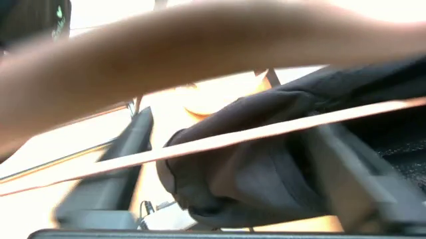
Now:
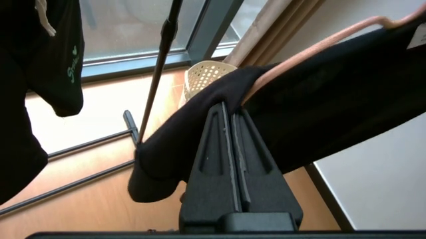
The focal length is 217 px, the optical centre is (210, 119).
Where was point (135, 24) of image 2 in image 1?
out of view
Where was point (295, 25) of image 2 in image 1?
out of view
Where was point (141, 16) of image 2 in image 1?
out of view
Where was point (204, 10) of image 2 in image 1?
out of view
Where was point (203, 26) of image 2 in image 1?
out of view
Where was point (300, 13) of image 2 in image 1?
out of view
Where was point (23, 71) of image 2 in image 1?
out of view
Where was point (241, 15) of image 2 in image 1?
out of view
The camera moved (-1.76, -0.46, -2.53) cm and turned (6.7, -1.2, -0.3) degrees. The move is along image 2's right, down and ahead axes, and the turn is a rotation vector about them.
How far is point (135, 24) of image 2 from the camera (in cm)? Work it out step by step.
Same point in image 1: out of view, so can't triangulate
Depth by eye ≈ 117.5 cm
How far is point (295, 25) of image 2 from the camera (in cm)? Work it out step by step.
Same point in image 1: out of view, so can't triangulate
Depth by eye ≈ 112.3 cm
